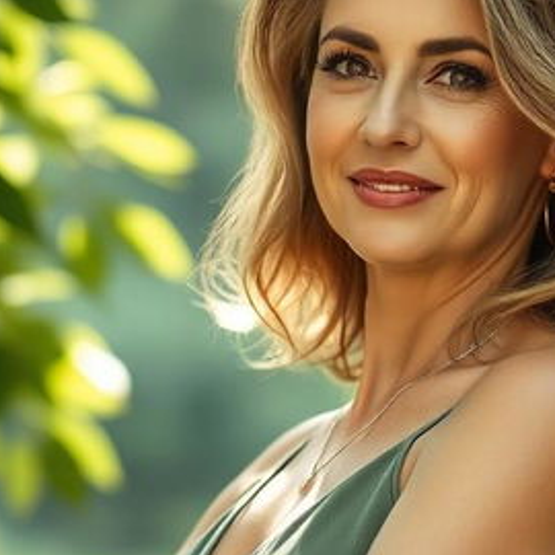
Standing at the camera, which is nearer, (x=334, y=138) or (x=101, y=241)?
(x=334, y=138)

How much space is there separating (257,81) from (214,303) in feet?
1.19

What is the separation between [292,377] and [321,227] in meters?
8.13

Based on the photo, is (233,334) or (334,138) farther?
(233,334)

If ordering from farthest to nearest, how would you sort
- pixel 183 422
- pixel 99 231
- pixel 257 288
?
pixel 183 422
pixel 99 231
pixel 257 288

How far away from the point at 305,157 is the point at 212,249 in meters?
0.26

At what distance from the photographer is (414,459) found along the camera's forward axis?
194cm

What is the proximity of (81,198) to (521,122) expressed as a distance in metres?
1.37

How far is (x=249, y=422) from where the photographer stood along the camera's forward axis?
10.9m

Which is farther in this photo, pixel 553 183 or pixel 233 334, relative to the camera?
pixel 233 334

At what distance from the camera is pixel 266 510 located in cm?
216

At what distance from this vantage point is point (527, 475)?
5.94 ft

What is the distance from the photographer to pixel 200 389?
35.8 feet

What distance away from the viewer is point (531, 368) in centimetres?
190

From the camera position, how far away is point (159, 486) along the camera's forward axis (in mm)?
10997

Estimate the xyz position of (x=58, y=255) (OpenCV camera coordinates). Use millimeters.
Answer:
(-342, -33, 3274)

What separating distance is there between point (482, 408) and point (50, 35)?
62.8 inches

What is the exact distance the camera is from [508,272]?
84.2 inches

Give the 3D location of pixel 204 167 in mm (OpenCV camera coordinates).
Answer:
(-407, -616, 11681)

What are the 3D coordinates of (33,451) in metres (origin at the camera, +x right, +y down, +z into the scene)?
(-0.40, 0.29, 3.45)

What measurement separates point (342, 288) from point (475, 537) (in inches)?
27.5

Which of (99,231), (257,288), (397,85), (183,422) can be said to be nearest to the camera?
(397,85)

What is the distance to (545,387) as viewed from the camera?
6.15 feet
